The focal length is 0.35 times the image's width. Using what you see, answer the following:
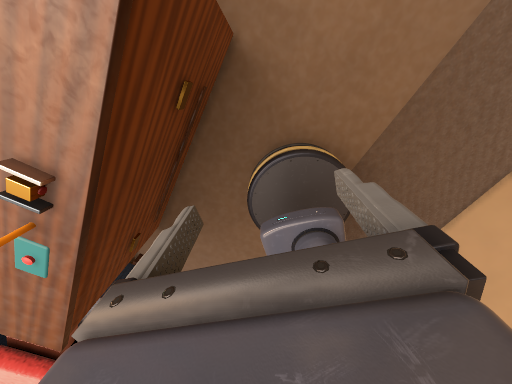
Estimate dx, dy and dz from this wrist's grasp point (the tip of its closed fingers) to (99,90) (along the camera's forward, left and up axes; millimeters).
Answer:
(197, 288, 189)

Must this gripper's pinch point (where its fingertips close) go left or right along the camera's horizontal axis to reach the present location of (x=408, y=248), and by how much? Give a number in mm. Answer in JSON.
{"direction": "right", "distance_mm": 36}

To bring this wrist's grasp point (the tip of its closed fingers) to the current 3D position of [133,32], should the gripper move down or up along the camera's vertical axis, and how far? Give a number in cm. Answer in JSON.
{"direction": "up", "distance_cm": 30.8}

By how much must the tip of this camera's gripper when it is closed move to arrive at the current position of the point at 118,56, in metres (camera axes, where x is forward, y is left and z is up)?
(0.189, 0.248, 0.244)

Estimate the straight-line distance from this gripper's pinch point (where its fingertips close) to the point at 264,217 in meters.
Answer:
0.97

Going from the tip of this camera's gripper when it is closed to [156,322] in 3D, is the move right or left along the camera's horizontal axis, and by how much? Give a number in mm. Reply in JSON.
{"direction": "left", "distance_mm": 35}

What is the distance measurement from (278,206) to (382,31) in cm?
97.0

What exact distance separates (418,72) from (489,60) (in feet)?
1.07

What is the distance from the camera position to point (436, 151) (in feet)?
3.80

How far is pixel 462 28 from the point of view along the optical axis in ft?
2.96

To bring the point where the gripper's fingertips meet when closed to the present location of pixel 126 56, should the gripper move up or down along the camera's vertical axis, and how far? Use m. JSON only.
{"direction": "up", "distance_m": 0.271}

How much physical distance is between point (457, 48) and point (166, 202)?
180.3 centimetres

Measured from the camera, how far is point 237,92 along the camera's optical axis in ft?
3.49

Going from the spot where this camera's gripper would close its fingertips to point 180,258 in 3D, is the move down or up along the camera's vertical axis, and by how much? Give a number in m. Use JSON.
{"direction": "down", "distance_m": 0.037}

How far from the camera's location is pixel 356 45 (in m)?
0.95

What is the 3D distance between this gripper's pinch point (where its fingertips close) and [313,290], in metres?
0.11

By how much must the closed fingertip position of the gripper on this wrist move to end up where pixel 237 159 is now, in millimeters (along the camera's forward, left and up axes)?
(1072, 122, 210)

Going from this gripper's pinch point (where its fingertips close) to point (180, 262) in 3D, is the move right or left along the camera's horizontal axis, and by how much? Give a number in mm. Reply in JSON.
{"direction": "left", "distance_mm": 54}

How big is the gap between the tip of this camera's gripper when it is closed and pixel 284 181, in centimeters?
86.9

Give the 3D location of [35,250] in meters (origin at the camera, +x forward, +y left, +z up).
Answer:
(0.531, 0.597, -0.158)
